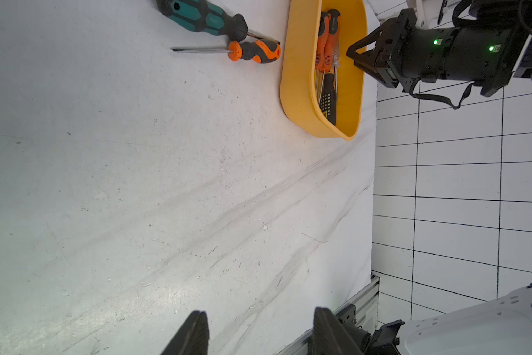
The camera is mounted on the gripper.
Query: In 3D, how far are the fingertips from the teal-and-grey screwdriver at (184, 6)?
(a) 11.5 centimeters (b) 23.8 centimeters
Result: (b) 23.8 centimeters
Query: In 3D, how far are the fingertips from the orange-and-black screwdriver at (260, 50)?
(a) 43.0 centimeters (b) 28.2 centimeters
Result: (b) 28.2 centimeters
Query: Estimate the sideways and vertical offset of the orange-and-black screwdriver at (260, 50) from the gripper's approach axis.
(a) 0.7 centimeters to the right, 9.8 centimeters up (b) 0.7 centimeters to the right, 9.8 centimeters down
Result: (a) 0.7 centimeters to the right, 9.8 centimeters up
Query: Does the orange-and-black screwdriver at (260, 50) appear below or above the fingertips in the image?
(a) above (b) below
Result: (a) above
